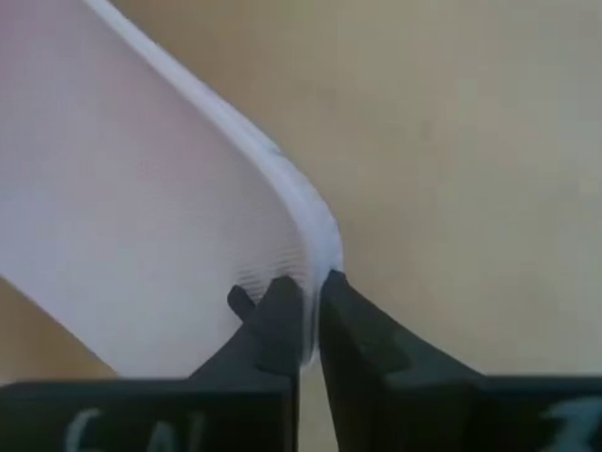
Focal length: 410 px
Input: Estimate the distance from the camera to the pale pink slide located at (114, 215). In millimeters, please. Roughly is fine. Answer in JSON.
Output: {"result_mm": 130}
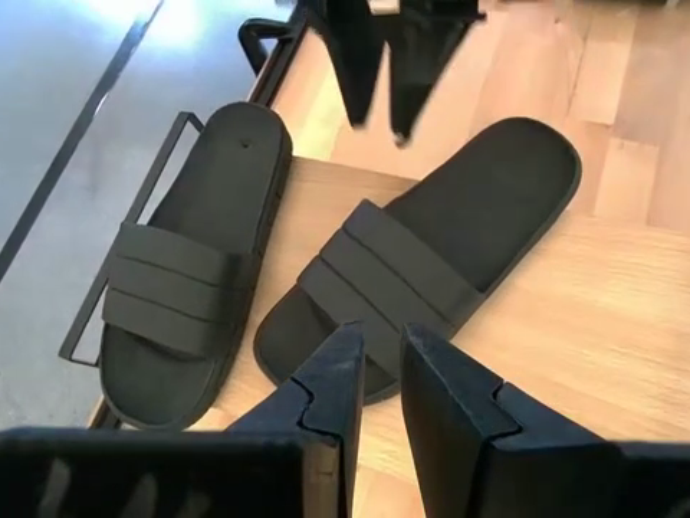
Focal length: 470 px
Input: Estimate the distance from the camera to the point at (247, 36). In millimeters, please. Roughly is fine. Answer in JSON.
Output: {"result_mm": 613}
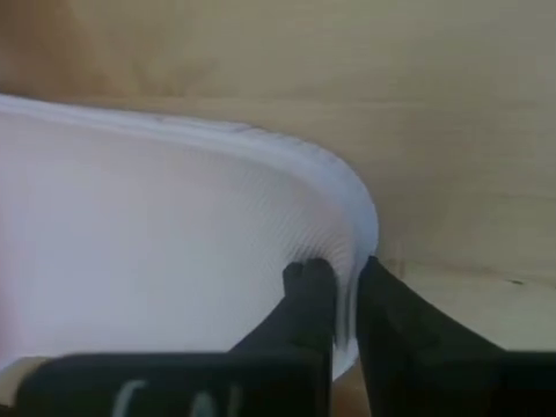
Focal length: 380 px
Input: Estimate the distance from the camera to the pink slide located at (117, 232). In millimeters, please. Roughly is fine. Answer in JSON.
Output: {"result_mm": 153}
